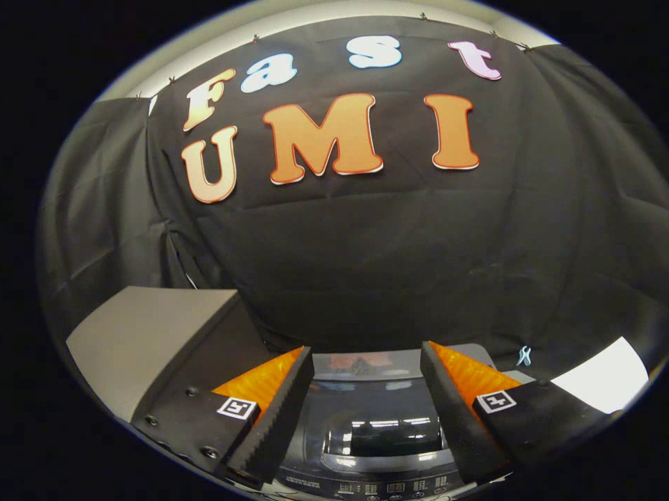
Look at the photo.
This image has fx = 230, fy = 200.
Point column 195, row 306 has a depth from the camera of 29.9 centimetres.
Between the small pale clip at column 524, row 356 and point column 509, row 179, the one closer to the camera is point column 509, row 179.
Measured point to point, the small pale clip at column 524, row 356 and point column 339, row 165 are 132.6 centimetres apart.
For point column 379, row 295 versus point column 449, row 98, closer to the camera is point column 449, row 98.
The vector from point column 286, row 284 to point column 286, row 334 has a length of 39.9 centimetres.
Point column 286, row 284 is at a depth of 95.5 centimetres.
Between point column 286, row 334 and point column 339, row 165, the object deeper in the scene is point column 286, row 334.
